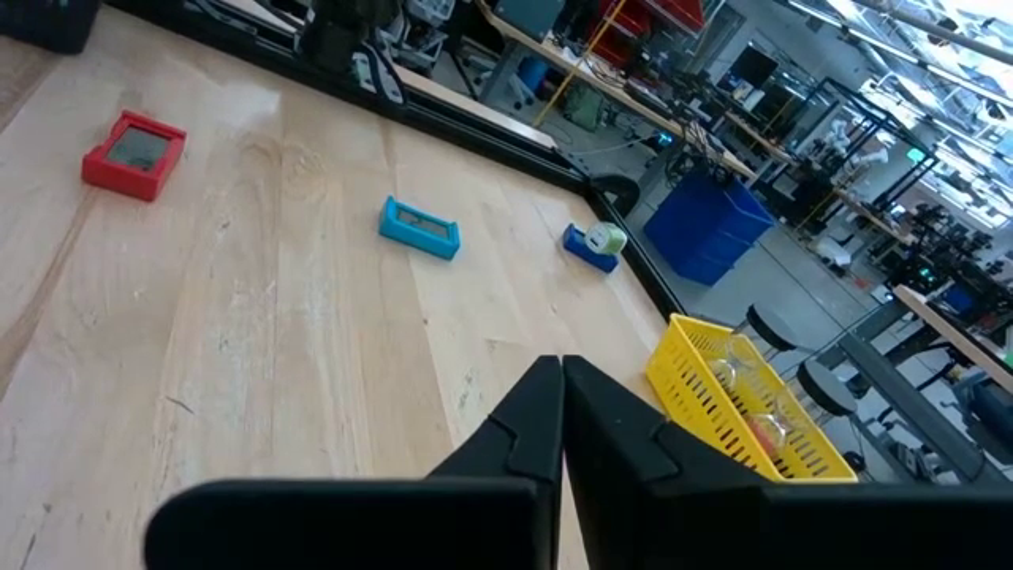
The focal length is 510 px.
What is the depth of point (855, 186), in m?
4.448
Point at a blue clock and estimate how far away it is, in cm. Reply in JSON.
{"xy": [409, 227], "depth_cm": 39.0}
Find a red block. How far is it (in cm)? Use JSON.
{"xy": [135, 174], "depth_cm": 28.0}
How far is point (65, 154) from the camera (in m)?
0.284
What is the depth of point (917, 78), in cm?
415.5
